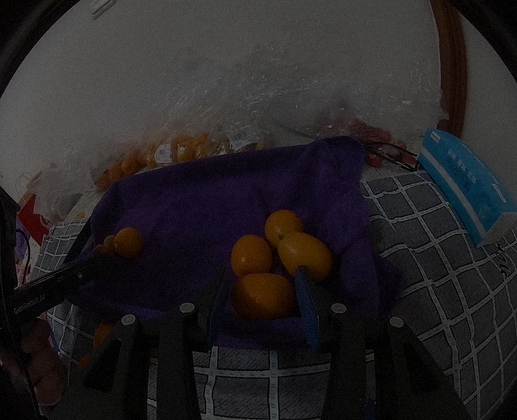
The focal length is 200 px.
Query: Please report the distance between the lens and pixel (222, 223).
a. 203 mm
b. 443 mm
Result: a.
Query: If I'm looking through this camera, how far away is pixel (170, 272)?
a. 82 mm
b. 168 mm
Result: b.
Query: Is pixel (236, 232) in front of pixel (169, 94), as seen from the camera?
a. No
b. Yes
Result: b.
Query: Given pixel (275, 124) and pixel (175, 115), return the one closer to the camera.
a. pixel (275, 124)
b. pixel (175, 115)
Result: a.
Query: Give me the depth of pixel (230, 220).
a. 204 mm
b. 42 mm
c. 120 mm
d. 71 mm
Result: a.
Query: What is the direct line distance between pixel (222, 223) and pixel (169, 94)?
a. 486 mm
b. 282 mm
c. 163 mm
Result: b.
